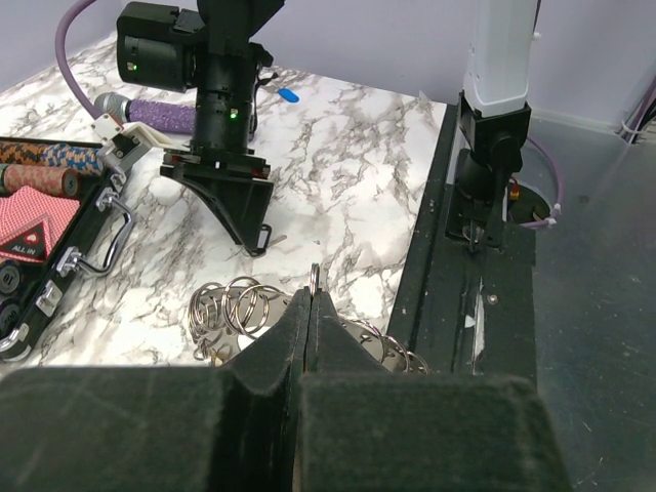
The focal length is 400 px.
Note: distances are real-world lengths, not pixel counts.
**Compute the norm of the vector from pixel x=630, y=469 to pixel x=104, y=339. No need to be exact.**
494 mm

**Tell me the depth offset from pixel x=597, y=439 to pixel x=576, y=283. No need to be exact.**
118 mm

**How far does the camera sit from pixel x=406, y=168? No need to be exact.**
601 mm

**Give me the range from the camera to pixel x=104, y=339. No need to be exact.**
389 mm

